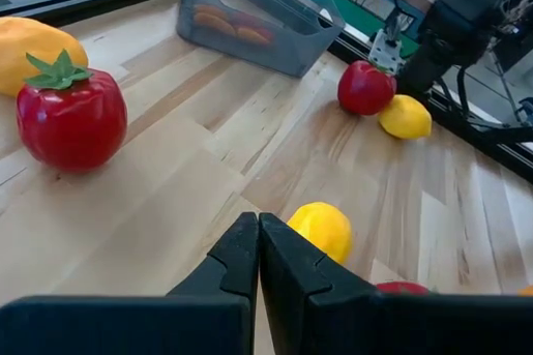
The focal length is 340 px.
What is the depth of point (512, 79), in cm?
393.7
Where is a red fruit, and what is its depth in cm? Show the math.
Location: (366, 86)
Edge pixels: (341, 77), (387, 103)
Size in pixels = sqrt((387 - 341)^2 + (103 - 77)^2) = 53 px
Actual size ≈ 6.4 cm
Distance from the camera = focal length * actual size / size in pixels = 340 * 6.4 / 53 = 41.1 cm
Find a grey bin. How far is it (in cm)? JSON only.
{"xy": [276, 9], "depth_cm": 53.2}
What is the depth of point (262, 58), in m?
0.41
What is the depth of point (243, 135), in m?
0.33
